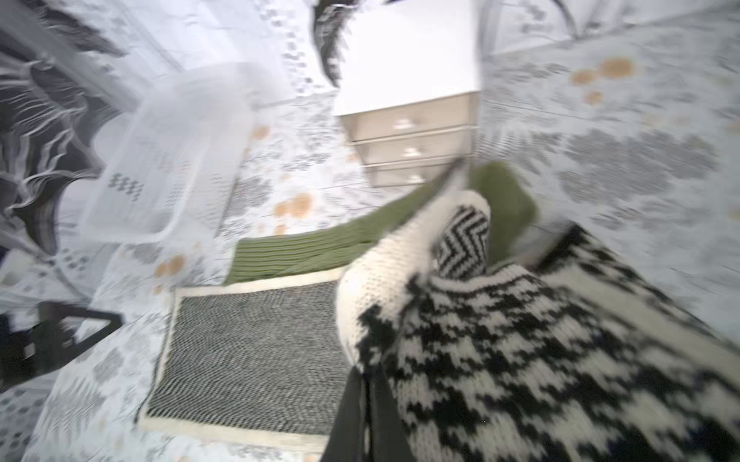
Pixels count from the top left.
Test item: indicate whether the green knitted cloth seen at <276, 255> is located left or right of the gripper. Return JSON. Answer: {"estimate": "left"}
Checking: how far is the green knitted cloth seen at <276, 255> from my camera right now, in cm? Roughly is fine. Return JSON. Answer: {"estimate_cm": 43}
